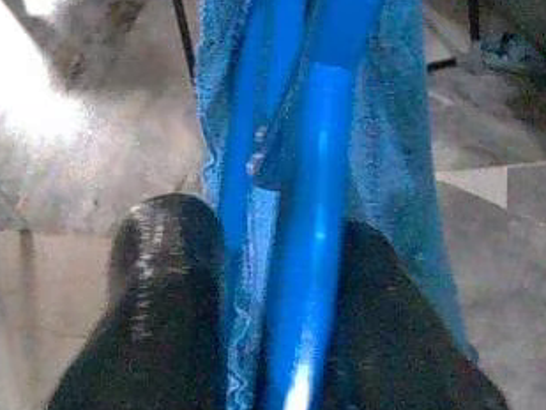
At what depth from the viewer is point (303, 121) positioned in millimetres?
76

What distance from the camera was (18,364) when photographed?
104.1 centimetres

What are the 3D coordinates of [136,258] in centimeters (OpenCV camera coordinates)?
(-1.5, 0.6, 7.6)

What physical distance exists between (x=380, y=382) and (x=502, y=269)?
1090mm

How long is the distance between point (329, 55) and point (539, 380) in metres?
0.981

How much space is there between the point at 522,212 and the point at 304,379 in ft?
3.893

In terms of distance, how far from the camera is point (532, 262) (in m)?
1.106

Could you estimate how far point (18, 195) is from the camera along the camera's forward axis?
133.0 centimetres

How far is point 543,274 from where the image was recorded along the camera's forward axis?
3.563 ft

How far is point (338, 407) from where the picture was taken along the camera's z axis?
66 millimetres

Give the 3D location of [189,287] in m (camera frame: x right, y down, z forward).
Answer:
(-0.008, 0.008, 0.069)

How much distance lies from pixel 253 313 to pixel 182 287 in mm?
29

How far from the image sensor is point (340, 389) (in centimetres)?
6.6

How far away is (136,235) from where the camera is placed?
0.081 metres

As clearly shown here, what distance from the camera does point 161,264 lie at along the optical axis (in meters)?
0.073

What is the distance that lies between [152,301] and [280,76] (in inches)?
1.94

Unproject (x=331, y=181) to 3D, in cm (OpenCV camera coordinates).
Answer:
(0.6, -0.2, 7.4)
